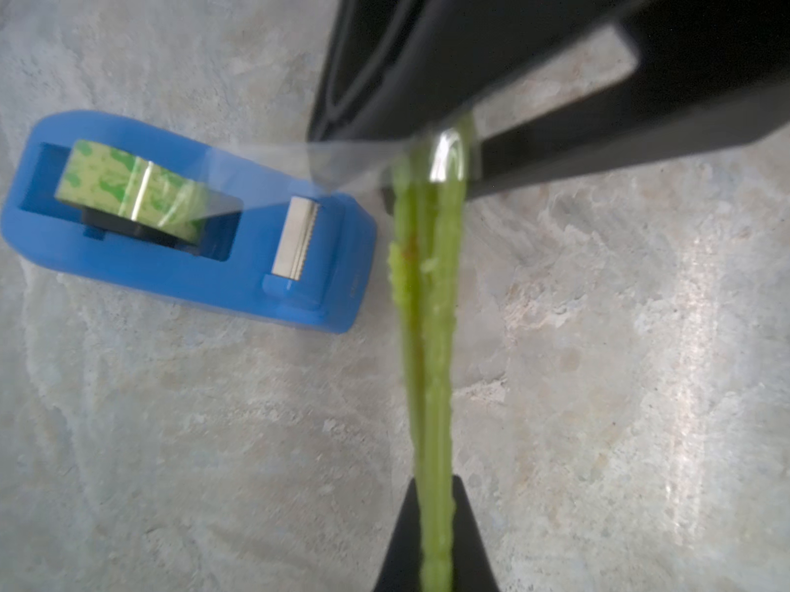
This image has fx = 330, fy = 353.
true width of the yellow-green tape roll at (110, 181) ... 0.018 metres
